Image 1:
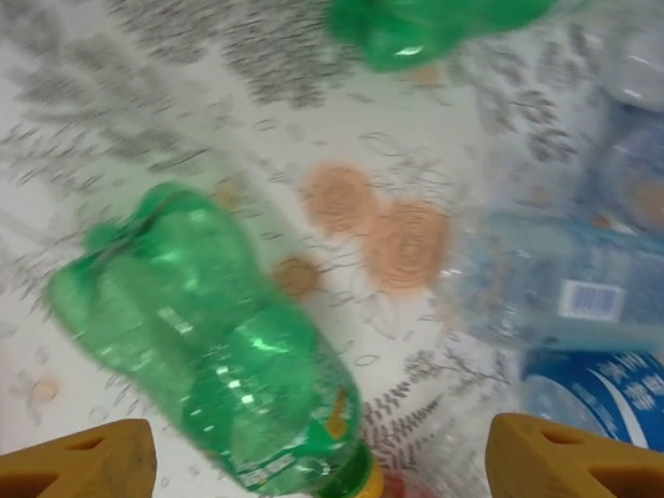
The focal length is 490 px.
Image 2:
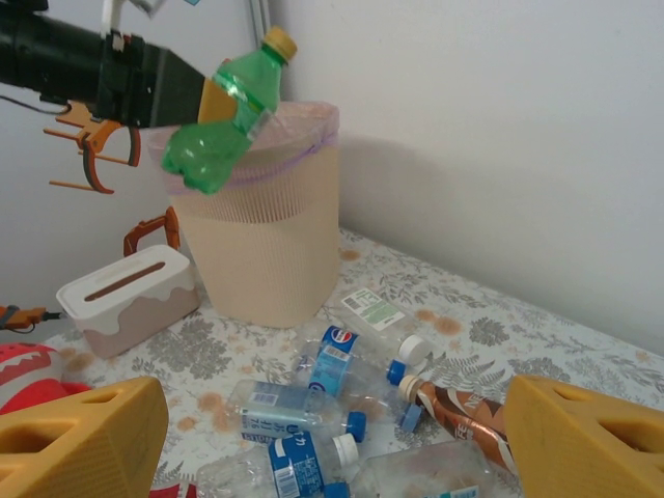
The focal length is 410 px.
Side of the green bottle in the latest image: left.
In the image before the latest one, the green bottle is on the left.
